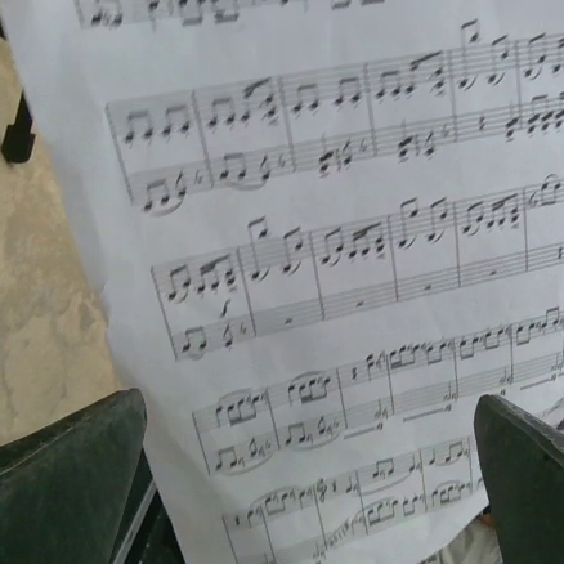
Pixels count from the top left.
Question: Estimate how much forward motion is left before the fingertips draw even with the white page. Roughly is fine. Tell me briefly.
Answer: 55 millimetres or so.

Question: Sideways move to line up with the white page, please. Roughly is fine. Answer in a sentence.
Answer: It's 21 millimetres to the right.

